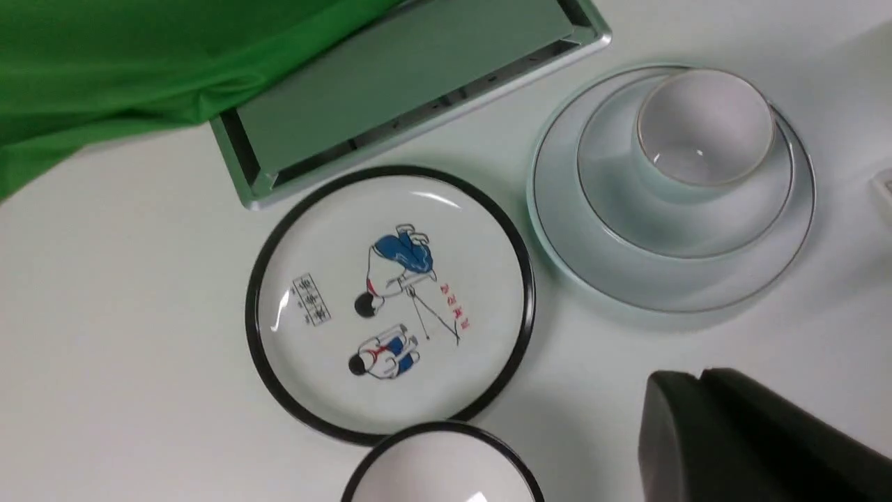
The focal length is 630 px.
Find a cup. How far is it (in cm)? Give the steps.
Position in the image: (704, 120)
Opposite edges: (700, 195), (708, 69)
Apparent size = √((708 − 700)² + (195 − 69)²) = 126 px
True size ≈ 7.1 cm
Distance from the camera = focal length × true size ÷ apparent size = 630 × 7.1 ÷ 126 = 35.5 cm
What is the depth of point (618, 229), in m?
0.404
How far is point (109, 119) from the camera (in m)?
0.472
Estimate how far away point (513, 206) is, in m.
0.435
